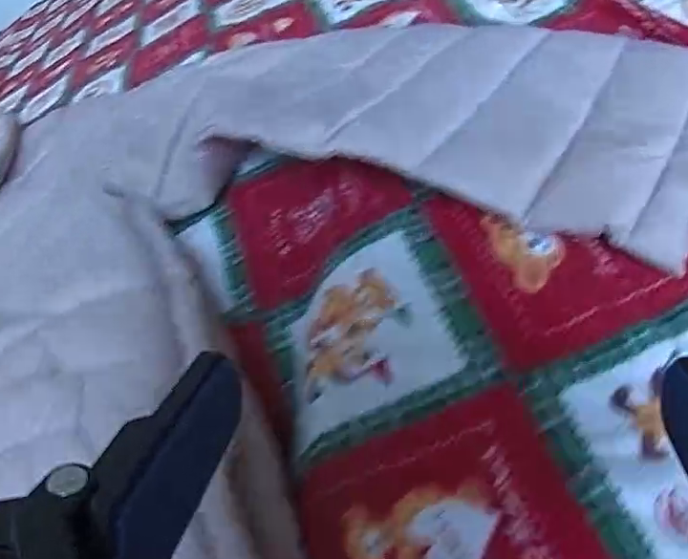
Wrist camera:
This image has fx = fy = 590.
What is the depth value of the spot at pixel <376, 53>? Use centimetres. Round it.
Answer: 31
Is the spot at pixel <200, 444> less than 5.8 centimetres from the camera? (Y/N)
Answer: N
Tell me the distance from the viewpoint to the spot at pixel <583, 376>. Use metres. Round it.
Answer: 0.18
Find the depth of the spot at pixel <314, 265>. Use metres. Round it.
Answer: 0.28
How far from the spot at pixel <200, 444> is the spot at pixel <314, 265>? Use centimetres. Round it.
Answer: 19
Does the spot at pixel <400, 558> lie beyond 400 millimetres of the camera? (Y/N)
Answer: N
